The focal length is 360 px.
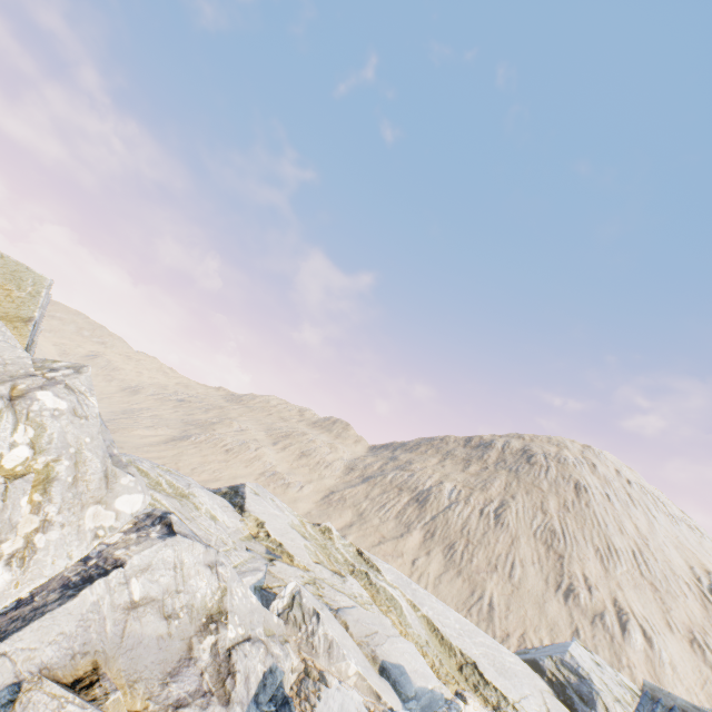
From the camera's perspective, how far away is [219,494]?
21953mm

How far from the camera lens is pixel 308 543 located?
19.4m

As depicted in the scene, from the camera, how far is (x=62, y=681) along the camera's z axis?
21.7 ft

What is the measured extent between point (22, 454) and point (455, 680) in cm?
1983

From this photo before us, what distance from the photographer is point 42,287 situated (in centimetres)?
1670

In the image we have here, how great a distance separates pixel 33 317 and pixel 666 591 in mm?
77437

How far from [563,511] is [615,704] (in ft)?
174

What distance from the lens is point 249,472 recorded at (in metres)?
73.2

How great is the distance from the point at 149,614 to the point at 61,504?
10.6 ft

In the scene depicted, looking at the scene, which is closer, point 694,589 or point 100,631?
point 100,631

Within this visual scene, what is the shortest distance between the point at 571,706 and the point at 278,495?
179ft

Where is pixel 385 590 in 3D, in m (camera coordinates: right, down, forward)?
(1.59, 12.66, 19.25)

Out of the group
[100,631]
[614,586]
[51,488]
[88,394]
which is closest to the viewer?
[100,631]

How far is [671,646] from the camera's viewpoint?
4234cm

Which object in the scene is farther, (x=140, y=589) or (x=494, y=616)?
(x=494, y=616)

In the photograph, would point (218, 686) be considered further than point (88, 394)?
No

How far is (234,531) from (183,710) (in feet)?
33.4

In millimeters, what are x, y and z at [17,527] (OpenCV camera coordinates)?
(-6772, 3436, 7117)

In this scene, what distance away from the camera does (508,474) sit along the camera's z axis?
253 ft

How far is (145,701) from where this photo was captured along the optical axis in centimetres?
739

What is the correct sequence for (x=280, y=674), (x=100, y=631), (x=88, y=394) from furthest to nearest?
1. (x=88, y=394)
2. (x=280, y=674)
3. (x=100, y=631)

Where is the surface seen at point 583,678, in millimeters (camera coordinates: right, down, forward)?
(12861, 18207, 20125)

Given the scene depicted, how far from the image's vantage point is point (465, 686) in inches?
655
